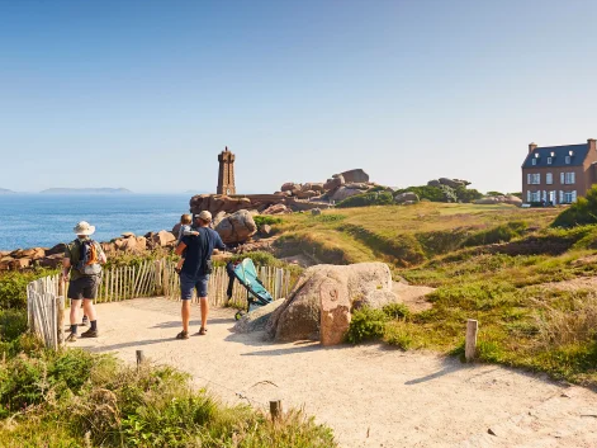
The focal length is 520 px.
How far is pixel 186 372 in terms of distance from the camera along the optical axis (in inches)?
302

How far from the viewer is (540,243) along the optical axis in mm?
25651

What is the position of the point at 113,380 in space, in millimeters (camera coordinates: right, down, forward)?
(-2459, 2077, 6984)

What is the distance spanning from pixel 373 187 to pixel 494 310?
2280 inches

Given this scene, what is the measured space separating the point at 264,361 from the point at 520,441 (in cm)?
432

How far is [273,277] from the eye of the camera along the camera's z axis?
46.3 ft

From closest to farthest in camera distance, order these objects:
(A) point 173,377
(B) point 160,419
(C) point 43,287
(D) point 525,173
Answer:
(B) point 160,419
(A) point 173,377
(C) point 43,287
(D) point 525,173

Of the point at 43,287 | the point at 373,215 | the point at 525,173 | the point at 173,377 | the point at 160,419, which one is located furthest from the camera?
the point at 525,173

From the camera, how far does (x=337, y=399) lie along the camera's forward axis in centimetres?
689

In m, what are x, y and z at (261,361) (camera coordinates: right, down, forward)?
(-0.61, 2.29, 8.64)

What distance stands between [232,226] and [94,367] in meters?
34.0

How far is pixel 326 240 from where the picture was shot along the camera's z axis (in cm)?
3463

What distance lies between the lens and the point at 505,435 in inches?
222

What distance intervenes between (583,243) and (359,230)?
17.4 meters

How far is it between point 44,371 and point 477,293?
372 inches

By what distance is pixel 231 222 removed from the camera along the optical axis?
41.7 m

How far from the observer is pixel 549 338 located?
7.99 metres

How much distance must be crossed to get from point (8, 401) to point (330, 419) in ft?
14.3

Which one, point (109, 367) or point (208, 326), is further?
point (208, 326)

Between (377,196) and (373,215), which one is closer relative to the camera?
(373,215)

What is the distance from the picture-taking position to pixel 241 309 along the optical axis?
13.4 metres

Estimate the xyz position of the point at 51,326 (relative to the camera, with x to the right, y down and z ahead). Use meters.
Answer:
(-4.24, 1.77, 9.07)
